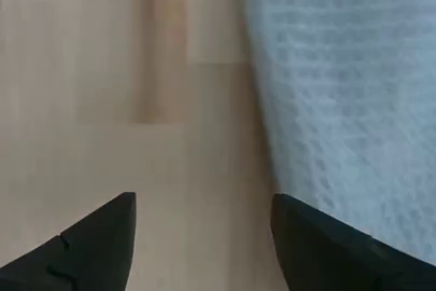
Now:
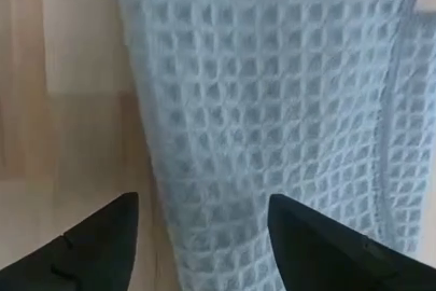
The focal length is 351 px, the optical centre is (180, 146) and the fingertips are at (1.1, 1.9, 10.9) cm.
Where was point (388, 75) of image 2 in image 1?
out of view
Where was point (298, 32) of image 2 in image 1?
[379, 12]
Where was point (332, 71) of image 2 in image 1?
[407, 43]
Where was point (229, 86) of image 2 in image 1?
[325, 53]
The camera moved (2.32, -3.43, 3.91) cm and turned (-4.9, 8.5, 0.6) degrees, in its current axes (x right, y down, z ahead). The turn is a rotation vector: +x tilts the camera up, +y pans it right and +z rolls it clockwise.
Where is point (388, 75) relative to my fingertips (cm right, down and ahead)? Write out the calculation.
Same point in image 1: out of view, so can't triangulate
Depth by eye: about 13.9 cm
Right of the camera = (x - centre x) * depth / focal length = (388 - 180) * 13.9 / 351 = 8.2 cm
Down from the camera = (y - centre y) * depth / focal length = (75 - 146) * 13.9 / 351 = -2.8 cm
From the fingertips = (right, down, depth) - fingertips = (8.2, -2.8, 13.9) - (1.1, 1.9, 10.9) = (7.1, -4.7, 3.0) cm
Between the fingers? no
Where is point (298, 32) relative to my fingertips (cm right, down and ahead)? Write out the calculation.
Same point in image 1: (379, 12)
Lens distortion: small
Corrected for the turn = (379, 12) rotated by (4.9, -8.5, -0.6) degrees = (319, -15)
Parallax in y = -15 - 32 = -47 px
Pixels from centre = -15 - 146 = -161 px
Depth = (focal length * move down - pixels from centre * move ahead) / parallax = (351 * (-3.43) - (-161) * 3.91) / (-47) = (-1203.93 - (-629.51)) / (-47) = -574.42 / (-47) = 12.2 cm
Right of the camera = (x - centre x) * depth / focal length = (298 - 180) * 12.2 / 351 = 4.1 cm
Down from the camera = (y - centre y) * depth / focal length = (32 - 146) * 12.2 / 351 = -4.0 cm
From the fingertips = (right, down, depth) - fingertips = (4.1, -4.0, 12.2) - (1.1, 1.9, 10.9) = (3.0, -5.9, 1.3) cm
Between the fingers? no
